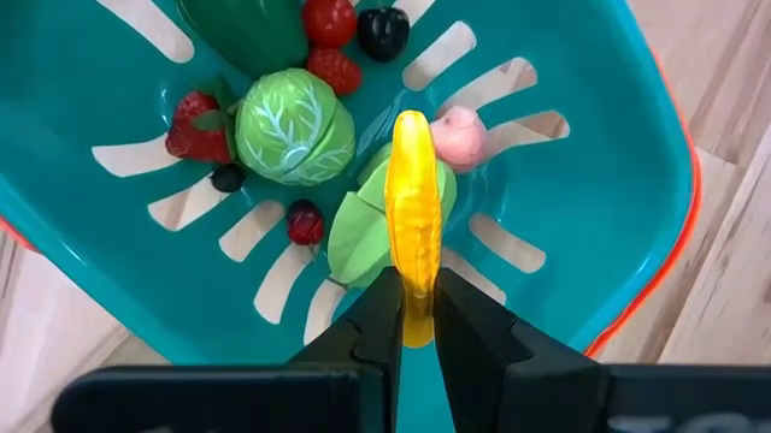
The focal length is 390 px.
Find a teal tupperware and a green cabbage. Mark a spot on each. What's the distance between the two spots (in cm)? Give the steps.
Teal tupperware: pixel (627, 181), depth ≈ 14.6 cm
Green cabbage: pixel (295, 126), depth ≈ 15.1 cm
Difference in the image plane ≈ 12.8 cm
Depth difference = 15.1 − 14.6 = 0.5 cm
Total distance = √(difference in the image plane² + depth difference²) = √(12.8² + 0.5²) = 12.8 cm
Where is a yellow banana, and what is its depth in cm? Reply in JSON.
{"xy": [411, 223], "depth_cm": 10.0}
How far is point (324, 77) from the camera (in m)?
0.176
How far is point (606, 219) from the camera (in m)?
0.157
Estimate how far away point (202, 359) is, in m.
0.107
